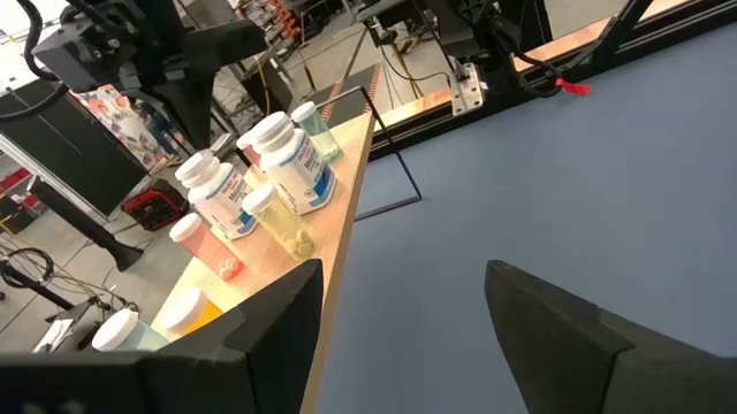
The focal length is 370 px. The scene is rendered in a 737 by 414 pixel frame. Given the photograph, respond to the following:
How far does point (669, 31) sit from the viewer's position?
0.497 meters

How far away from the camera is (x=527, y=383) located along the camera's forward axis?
8.3cm

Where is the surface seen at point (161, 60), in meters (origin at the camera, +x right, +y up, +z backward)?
(-0.177, 0.126, -0.311)

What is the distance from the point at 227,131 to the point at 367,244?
4011mm

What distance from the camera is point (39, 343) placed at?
8.809ft

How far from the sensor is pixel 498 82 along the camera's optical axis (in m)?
0.572

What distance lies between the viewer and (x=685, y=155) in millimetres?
367

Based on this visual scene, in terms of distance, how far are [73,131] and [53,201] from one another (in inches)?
52.72

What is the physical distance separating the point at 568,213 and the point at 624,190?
0.189 ft

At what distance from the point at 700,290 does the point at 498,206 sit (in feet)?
0.672

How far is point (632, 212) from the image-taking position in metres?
0.351

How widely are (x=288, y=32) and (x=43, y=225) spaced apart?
11.653ft

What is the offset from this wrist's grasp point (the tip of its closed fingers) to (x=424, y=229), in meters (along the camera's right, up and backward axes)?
(0.057, -0.005, -0.370)

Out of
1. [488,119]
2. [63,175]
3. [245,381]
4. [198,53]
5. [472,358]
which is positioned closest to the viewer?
[245,381]

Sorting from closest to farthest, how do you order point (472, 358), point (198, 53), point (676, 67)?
point (198, 53), point (472, 358), point (676, 67)

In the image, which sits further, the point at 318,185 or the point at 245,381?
the point at 318,185

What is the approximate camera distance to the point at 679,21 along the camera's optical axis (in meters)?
0.512

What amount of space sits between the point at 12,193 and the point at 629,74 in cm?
527.9

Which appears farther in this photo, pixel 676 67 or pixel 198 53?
pixel 676 67

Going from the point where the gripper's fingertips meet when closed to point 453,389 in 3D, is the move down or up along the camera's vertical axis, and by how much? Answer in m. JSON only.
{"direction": "down", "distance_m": 0.133}

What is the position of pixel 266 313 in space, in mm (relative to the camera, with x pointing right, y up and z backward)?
(-20, -20, -71)

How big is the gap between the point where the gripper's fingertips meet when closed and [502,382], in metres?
0.244

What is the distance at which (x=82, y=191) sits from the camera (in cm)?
392.6

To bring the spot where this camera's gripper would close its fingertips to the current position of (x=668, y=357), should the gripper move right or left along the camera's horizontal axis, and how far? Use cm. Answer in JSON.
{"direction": "right", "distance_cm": 3.4}

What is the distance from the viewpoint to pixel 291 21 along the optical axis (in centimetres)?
476.0

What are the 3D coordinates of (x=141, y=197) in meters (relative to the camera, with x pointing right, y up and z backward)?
(-2.123, 0.122, -3.405)

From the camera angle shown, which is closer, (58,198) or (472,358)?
(472,358)
